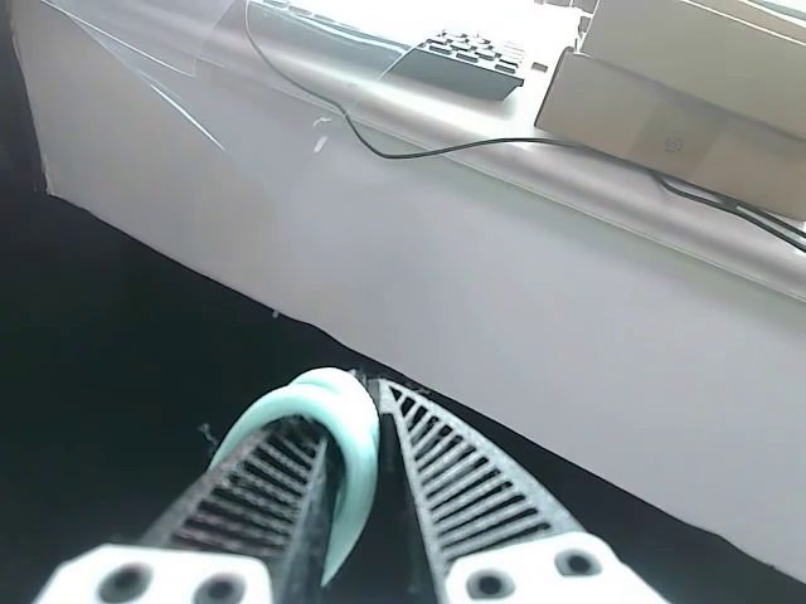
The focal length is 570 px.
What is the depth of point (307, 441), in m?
0.11
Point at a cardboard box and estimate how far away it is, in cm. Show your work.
Pixel: (600, 106)
Endpoints: (669, 174), (697, 100)
Span in pixels = √((697 − 669)² + (174 − 100)²) = 79 px
Actual span ≈ 4.7 cm
Depth = focal length × actual span / span in pixels = 570 × 4.7 / 79 = 33.9 cm
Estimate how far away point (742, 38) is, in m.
0.31
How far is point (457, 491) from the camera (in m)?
0.10
